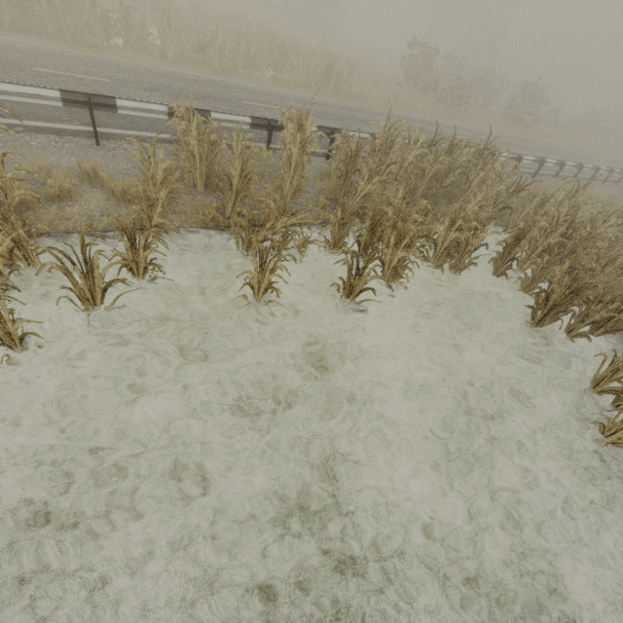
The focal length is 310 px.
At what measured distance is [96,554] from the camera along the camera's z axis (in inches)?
117

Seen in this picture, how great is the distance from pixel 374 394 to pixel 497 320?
385 cm

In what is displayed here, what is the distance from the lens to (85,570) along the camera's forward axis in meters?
2.89

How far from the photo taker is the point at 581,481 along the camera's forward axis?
458 centimetres

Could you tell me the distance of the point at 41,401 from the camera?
12.4 ft

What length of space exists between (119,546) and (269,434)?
185 cm

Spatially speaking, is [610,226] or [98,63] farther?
[98,63]

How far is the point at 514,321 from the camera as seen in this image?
7.02 meters

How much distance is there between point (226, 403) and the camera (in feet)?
14.3

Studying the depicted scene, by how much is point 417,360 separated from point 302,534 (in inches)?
136

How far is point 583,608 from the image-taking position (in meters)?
3.51

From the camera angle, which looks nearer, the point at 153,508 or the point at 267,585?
the point at 267,585

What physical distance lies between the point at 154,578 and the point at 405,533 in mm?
2747

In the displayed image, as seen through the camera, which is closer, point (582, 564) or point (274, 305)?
point (582, 564)

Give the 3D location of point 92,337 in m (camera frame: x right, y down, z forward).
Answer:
(-3.20, 0.38, 4.55)

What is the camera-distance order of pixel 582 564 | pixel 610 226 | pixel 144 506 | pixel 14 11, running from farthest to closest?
pixel 14 11
pixel 610 226
pixel 582 564
pixel 144 506

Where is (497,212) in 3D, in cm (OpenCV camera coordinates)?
(567, -300, 947)

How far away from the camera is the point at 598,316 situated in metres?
6.05

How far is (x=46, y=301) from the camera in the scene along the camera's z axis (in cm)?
478

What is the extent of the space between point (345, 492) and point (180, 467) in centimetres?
203

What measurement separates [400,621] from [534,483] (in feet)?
8.85

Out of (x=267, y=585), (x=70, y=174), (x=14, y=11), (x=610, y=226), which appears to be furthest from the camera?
(x=14, y=11)
